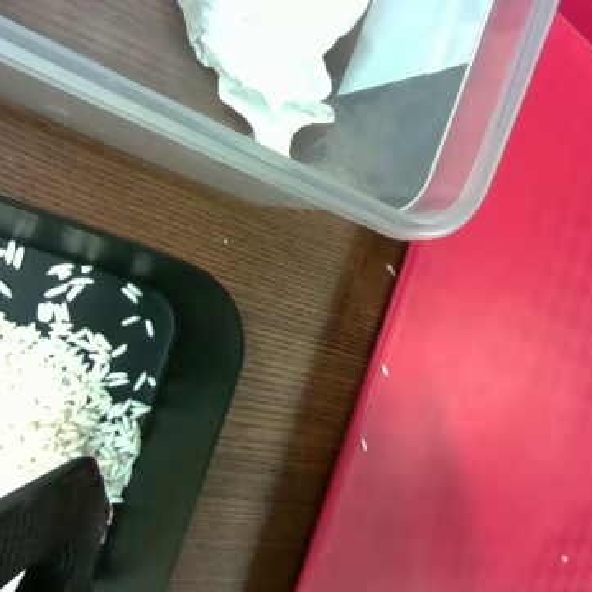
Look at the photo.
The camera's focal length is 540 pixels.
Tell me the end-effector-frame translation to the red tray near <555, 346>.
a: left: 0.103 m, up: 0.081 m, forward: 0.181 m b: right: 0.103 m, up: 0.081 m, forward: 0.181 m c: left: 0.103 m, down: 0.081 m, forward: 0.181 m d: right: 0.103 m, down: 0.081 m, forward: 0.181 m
d
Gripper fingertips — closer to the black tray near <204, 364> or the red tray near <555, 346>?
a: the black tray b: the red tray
a
